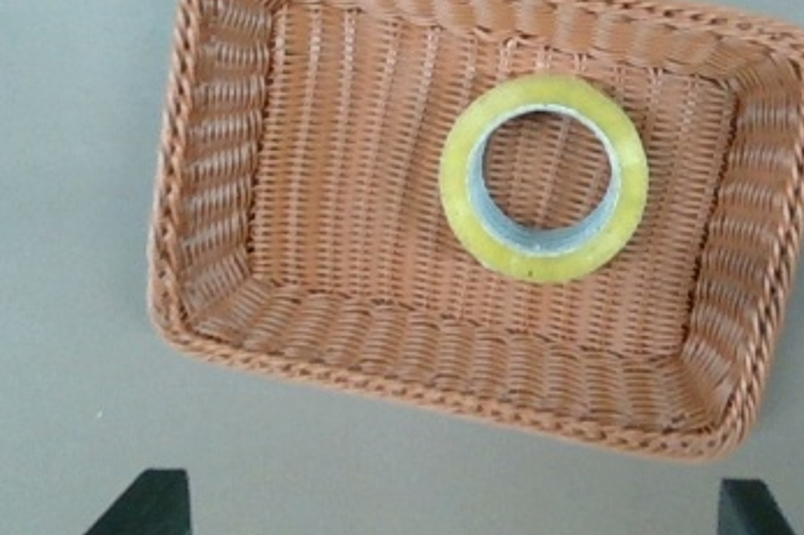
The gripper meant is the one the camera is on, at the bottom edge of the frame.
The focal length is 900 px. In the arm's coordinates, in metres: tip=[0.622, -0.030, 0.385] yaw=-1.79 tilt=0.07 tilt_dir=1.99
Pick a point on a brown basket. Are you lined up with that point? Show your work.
Brown basket: pixel (332, 49)
Where the gripper would land: (530, 210)
Gap right in the image ≈ -0.116 m
Gap up in the image ≈ 0.097 m
Image right, in the arm's axes = (cos(yaw), sin(yaw)) = (cos(-1.79), sin(-1.79)) = (-0.217, -0.976)
Image up, in the arm's axes = (-sin(yaw), cos(yaw)) = (0.976, -0.217)
Move = gap right × image right + gap up × image up = -0.116 × (-0.217, -0.976) + 0.097 × (0.976, -0.217) = (0.120, 0.092) m
Goal = tip + move = (0.622, -0.030) + (0.120, 0.092) = (0.742, 0.062) m
Length of the move = √(0.120² + 0.092²) = 0.151 m
Lined up (within 0.02 m)? 0.151 ≥ 0.02, so no
